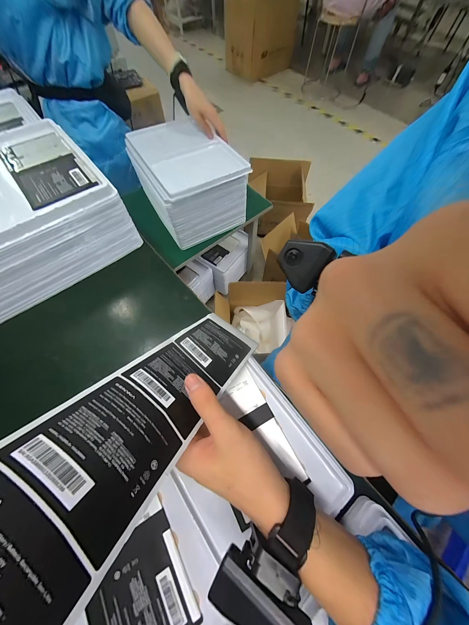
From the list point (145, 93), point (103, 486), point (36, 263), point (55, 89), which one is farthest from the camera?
point (145, 93)

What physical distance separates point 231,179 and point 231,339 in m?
0.465

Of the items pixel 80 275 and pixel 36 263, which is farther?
pixel 80 275

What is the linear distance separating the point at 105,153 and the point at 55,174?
584 millimetres

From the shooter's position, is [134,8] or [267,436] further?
[134,8]

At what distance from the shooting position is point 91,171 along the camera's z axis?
0.321 meters

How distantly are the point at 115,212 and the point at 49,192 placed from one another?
0.275 feet

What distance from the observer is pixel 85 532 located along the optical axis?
10.7 cm

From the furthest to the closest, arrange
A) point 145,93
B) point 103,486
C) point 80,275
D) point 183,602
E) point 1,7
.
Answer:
point 145,93
point 1,7
point 80,275
point 183,602
point 103,486

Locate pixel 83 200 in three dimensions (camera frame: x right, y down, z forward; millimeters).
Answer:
(-208, -154, 297)

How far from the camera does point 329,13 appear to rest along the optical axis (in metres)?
1.610

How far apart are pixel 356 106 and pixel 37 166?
274.1 cm

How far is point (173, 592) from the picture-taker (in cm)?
21.2

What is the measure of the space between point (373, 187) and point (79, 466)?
13.12 inches

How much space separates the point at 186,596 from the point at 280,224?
1079 mm

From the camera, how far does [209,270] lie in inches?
35.64

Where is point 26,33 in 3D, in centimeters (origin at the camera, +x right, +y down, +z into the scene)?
(-52.4, -70.2, 54.3)

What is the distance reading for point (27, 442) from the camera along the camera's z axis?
0.119 meters

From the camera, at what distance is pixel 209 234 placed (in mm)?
696

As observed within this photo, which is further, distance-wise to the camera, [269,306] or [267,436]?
[269,306]

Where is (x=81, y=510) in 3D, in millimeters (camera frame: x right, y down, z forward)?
(-78, 101, 110)

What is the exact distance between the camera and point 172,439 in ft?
0.561

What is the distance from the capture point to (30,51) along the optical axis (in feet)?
1.893
